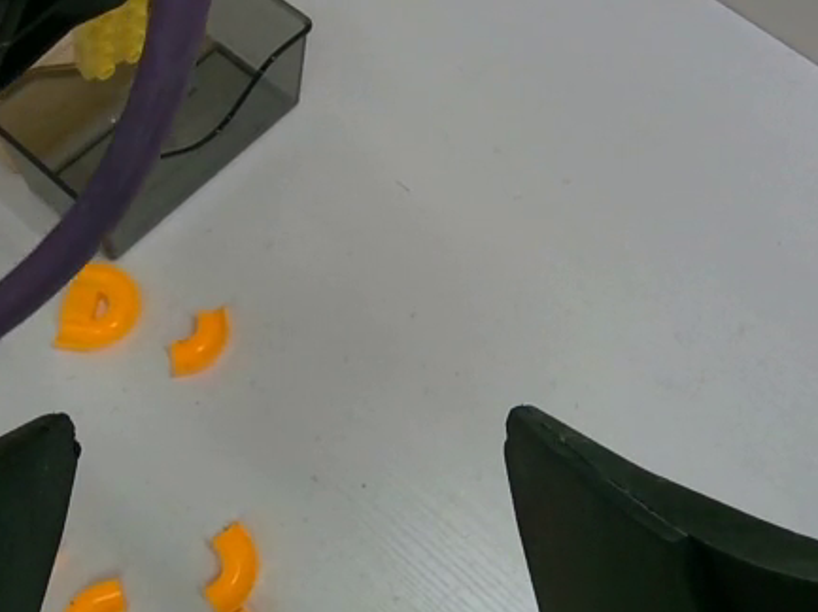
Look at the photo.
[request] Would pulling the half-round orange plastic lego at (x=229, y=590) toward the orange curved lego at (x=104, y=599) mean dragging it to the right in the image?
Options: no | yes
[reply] no
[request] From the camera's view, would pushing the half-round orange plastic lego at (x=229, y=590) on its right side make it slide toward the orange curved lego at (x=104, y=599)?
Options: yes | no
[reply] yes
